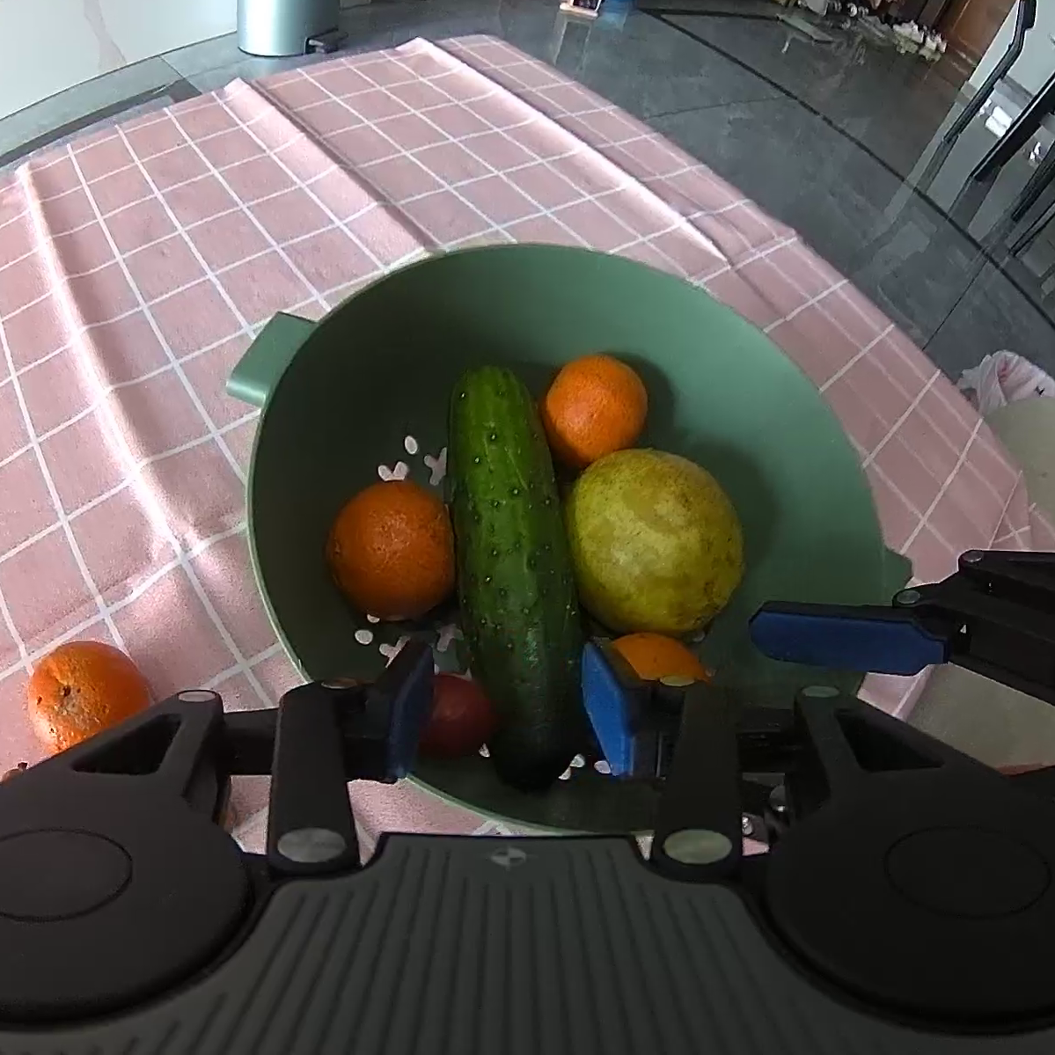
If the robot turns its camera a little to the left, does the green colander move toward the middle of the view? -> yes
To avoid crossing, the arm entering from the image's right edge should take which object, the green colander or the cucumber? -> the cucumber
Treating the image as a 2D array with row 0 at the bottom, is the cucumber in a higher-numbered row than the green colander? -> no
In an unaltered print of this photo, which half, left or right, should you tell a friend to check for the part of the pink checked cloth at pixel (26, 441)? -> left
